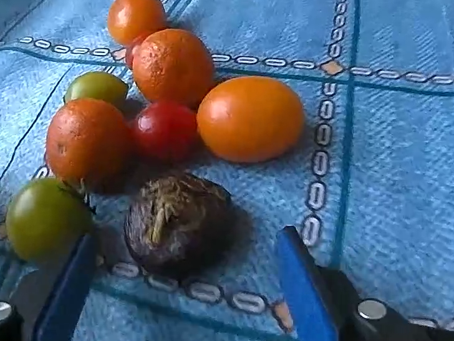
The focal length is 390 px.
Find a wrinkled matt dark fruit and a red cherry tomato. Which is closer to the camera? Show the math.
Wrinkled matt dark fruit: pixel (179, 219), depth: about 12.6 cm
Red cherry tomato: pixel (165, 134), depth: about 15.7 cm
Depths: 12.6 < 15.7
Answer: wrinkled matt dark fruit
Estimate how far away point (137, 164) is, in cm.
17.0
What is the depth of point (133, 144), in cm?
16.0
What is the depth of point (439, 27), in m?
0.198
